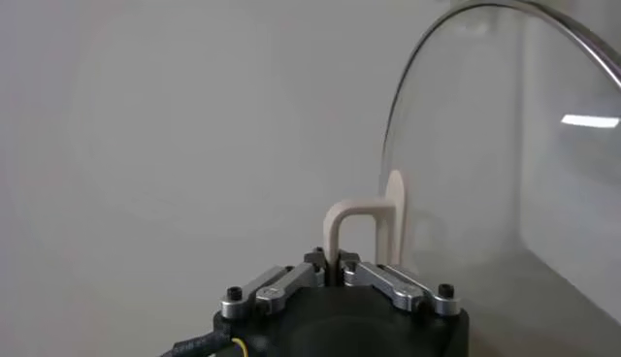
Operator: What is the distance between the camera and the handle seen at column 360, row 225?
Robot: 66 centimeters
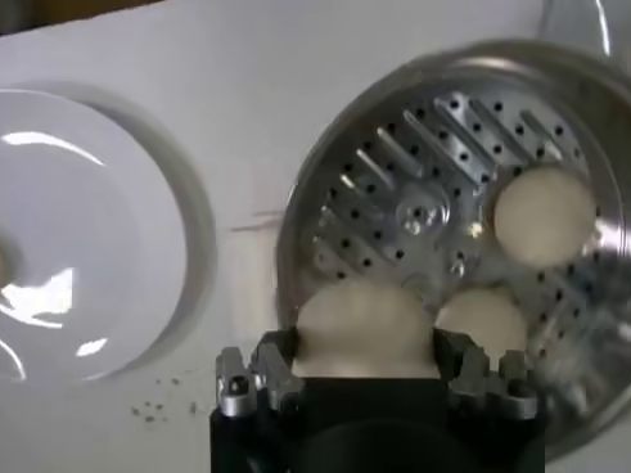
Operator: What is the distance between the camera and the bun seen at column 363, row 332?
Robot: 22 centimeters
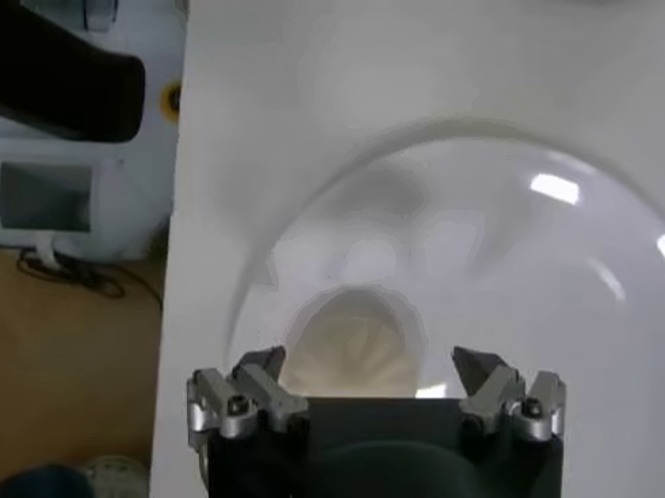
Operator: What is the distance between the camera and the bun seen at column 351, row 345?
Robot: 25 centimeters
